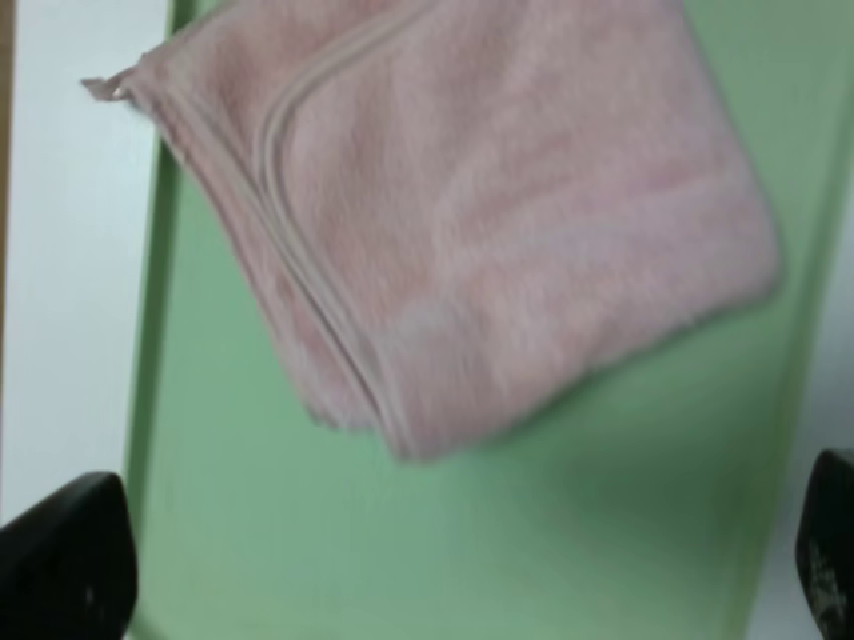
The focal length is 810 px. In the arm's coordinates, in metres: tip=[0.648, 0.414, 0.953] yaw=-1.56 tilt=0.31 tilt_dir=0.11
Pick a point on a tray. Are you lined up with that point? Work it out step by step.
Tray: pixel (611, 520)
Where the gripper would land: (456, 353)
Offset right in the image ≈ 0.066 m
Offset up in the image ≈ -0.077 m
Image right, in the arm's axes = (cos(yaw), sin(yaw)) = (cos(-1.56), sin(-1.56)) = (0.011, -1.000)
Image up, in the arm's axes = (-sin(yaw), cos(yaw)) = (1.000, 0.011)
Move = offset right × image right + offset up × image up = 0.066 × (0.011, -1.000) + (-0.077) × (1.000, 0.011) = (-0.076, -0.067) m
New position = tip + move = (0.648, 0.414) + (-0.076, -0.067) = (0.572, 0.347) m
Length of the move = √((-0.076)² + (-0.067)²) = 0.101 m
Lined up (within 0.02 m)? 0.101 ≥ 0.02, so no
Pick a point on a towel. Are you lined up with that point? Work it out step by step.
Towel: pixel (475, 199)
Where the gripper would land: (456, 353)
Offset right in the image ≈ 0.008 m
Offset up in the image ≈ 0.059 m
Image right, in the arm's axes = (cos(yaw), sin(yaw)) = (cos(-1.56), sin(-1.56)) = (0.011, -1.000)
Image up, in the arm's axes = (-sin(yaw), cos(yaw)) = (1.000, 0.011)
Move = offset right × image right + offset up × image up = 0.008 × (0.011, -1.000) + 0.059 × (1.000, 0.011) = (0.059, -0.007) m
New position = tip + move = (0.648, 0.414) + (0.059, -0.007) = (0.707, 0.407) m
Length of the move = √(0.059² + (-0.007)²) = 0.059 m
Lined up (within 0.02 m)? 0.059 ≥ 0.02, so no
